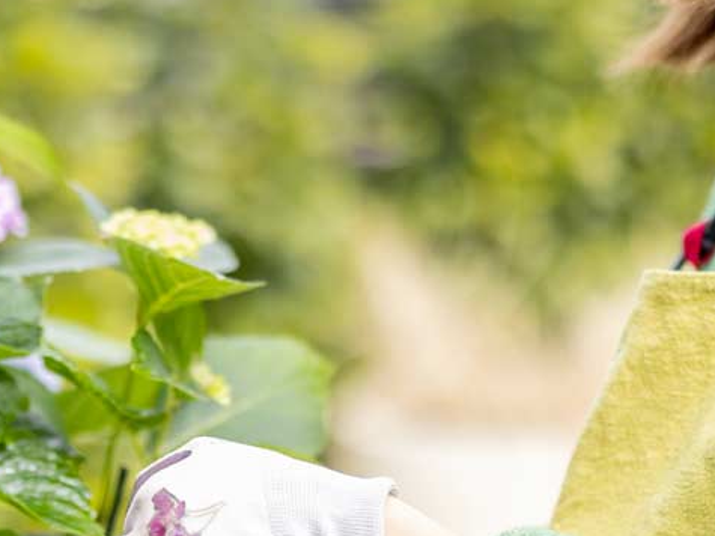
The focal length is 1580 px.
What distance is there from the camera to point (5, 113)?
8.28 ft

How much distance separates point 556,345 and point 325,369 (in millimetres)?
2808

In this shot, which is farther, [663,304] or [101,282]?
[101,282]

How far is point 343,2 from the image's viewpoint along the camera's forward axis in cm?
397

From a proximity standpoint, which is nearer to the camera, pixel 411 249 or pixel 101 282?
pixel 101 282

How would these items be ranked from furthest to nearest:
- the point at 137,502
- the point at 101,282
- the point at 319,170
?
the point at 319,170, the point at 101,282, the point at 137,502

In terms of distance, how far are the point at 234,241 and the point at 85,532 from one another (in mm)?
2268

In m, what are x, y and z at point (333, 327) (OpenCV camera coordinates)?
(-0.05, 0.13, 3.44)

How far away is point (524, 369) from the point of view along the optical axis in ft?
14.0

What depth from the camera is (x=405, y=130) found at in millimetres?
3747

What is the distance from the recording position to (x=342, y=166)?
3.63 metres

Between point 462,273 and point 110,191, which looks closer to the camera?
point 110,191

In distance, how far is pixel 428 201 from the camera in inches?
149

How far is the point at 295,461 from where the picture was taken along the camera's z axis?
0.89 metres

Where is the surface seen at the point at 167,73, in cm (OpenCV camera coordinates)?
(-39, -40, 326)

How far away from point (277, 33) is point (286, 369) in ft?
7.13

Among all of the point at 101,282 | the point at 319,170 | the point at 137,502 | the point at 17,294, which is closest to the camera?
the point at 137,502

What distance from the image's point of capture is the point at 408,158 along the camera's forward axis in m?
3.77

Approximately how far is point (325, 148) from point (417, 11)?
1.58ft

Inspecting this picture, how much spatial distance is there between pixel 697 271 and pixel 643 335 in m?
0.06

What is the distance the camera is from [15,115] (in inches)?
100

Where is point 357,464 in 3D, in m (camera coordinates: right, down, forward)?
(0.00, 0.46, 3.69)

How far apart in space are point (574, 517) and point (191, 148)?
2.12 meters
